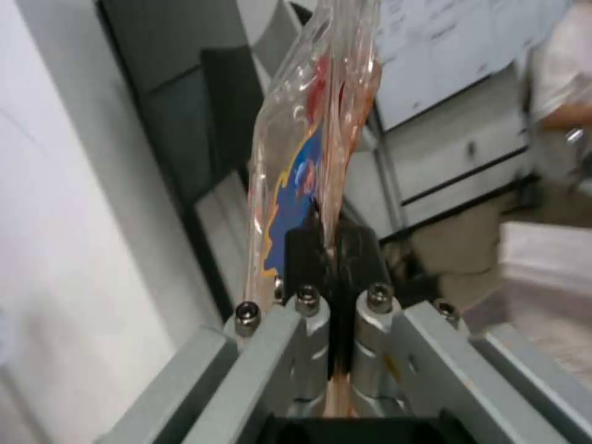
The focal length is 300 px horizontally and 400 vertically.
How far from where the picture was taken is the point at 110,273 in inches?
28.05

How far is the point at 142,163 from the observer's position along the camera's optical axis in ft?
2.504

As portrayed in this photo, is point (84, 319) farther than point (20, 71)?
Yes

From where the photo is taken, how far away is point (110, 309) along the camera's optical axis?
2.448ft

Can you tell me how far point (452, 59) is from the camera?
223.7 centimetres

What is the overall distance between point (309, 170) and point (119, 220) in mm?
667

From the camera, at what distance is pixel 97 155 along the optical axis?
65.1cm

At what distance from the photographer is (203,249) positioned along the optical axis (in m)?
0.779

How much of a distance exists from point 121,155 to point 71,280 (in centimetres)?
27.0

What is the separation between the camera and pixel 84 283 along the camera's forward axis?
2.413ft

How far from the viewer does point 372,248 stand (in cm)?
11.1

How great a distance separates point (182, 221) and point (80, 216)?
0.715 ft

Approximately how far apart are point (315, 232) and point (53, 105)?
0.725 metres

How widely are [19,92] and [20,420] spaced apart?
0.706 metres

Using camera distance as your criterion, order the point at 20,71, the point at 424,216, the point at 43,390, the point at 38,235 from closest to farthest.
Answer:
1. the point at 20,71
2. the point at 38,235
3. the point at 43,390
4. the point at 424,216

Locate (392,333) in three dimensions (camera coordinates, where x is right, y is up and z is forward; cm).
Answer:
(2.7, -2.4, 8.3)

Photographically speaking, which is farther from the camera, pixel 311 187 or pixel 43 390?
pixel 43 390

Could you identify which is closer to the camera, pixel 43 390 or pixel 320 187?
pixel 320 187

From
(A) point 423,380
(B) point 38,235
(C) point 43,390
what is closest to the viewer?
(A) point 423,380

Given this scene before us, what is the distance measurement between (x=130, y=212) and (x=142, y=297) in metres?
0.156

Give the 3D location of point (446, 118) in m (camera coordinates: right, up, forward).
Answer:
(1.215, 0.617, 2.418)

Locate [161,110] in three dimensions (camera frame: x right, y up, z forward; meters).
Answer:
(-0.313, 0.190, 0.690)

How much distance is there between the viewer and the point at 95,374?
0.820 m
